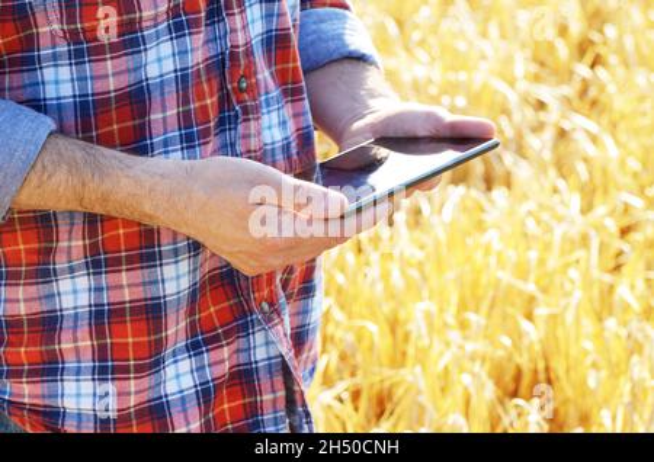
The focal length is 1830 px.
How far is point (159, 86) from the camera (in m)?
1.247
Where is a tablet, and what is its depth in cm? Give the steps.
Position in the image: (393, 166)
Opposite edges: (300, 177), (499, 143)
Apparent span = sqrt((499 - 300)**2 + (177 - 143)**2) = 202 px
True span ~ 14.5 cm
Depth = focal length * true span / apparent span = 1830 * 14.5 / 202 = 131.4 cm
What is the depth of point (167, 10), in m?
1.245
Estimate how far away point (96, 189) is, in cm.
120.6
